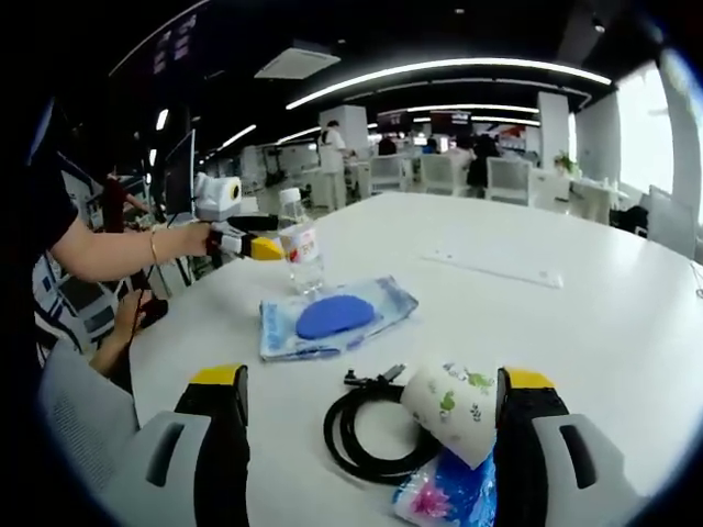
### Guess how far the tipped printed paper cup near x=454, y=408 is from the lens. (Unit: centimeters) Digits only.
12.5

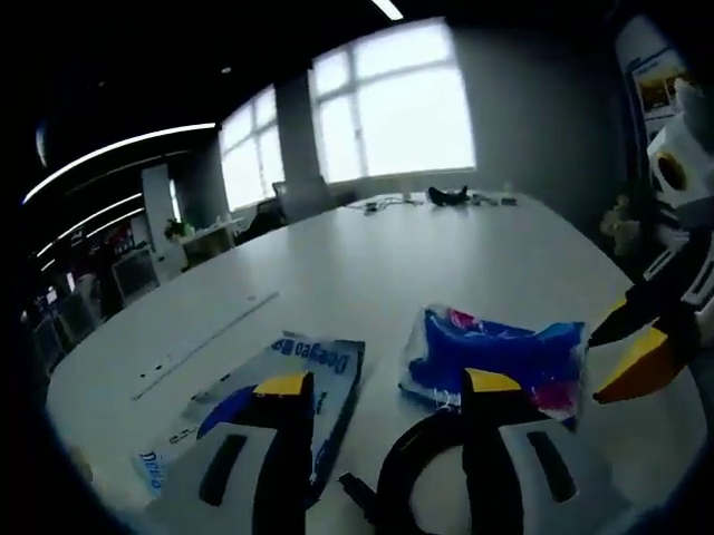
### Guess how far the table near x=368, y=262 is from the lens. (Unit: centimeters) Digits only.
43.6

